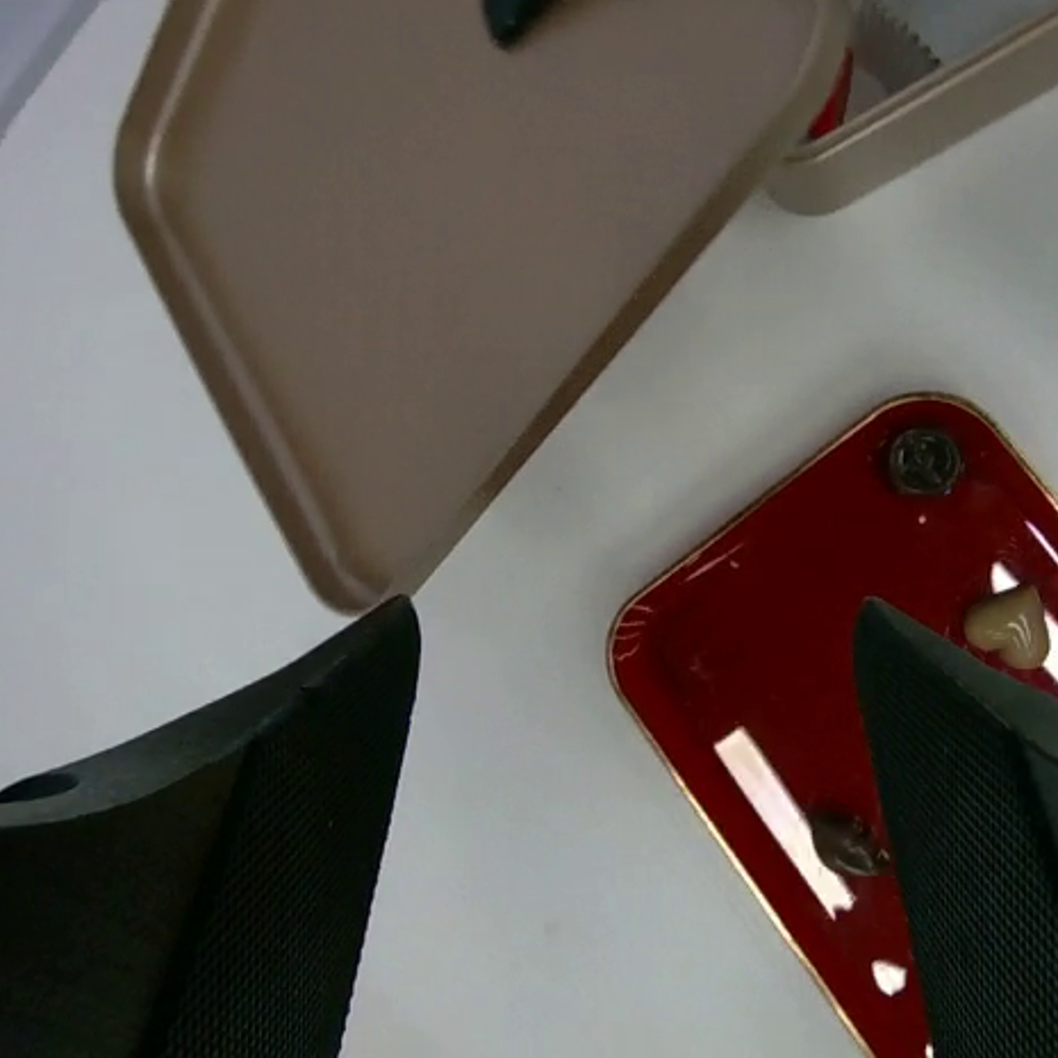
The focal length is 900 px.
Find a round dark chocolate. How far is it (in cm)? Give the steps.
Position in the image: (920, 458)
Endpoints: (888, 461), (961, 461)
Apparent size = 961 − 888 = 73 px
Physical size ≈ 2.4 cm
Depth = focal length × physical size ÷ apparent size = 900 × 2.4 ÷ 73 = 29.6 cm
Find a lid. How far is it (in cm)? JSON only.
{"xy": [451, 240], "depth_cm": 20.5}
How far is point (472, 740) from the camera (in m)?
0.382
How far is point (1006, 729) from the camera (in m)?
0.092
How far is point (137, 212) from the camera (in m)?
0.284
